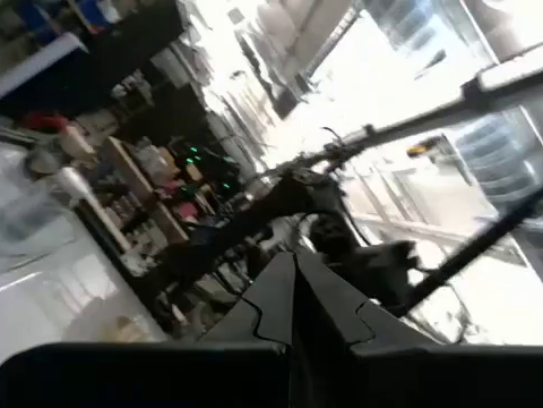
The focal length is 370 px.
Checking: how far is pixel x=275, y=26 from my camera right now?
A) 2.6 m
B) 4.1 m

B

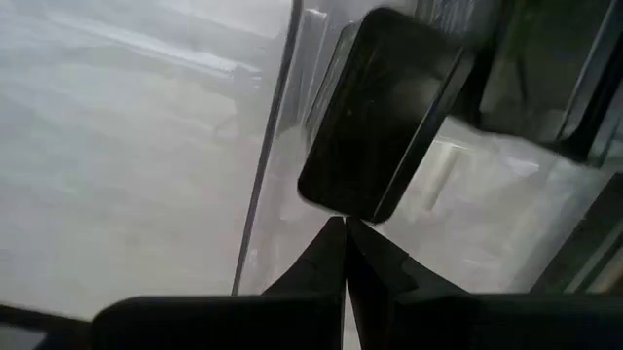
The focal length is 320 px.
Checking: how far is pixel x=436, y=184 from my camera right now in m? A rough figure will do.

0.2 m

